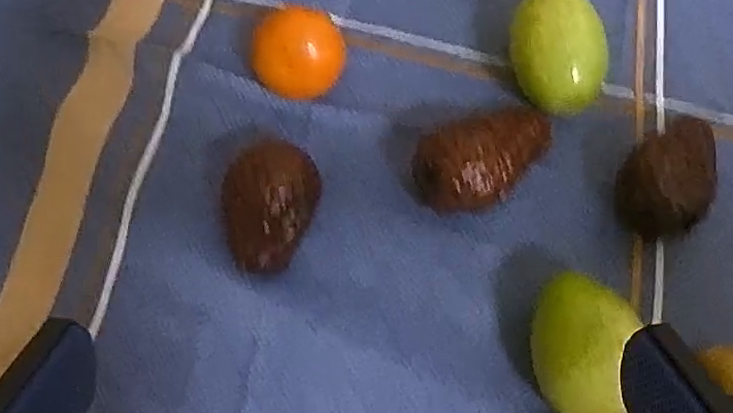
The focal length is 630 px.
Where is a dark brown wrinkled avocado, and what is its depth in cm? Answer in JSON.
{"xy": [270, 186], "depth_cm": 20.4}
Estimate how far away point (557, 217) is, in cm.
22.3
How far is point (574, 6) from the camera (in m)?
0.224
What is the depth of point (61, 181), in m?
0.235
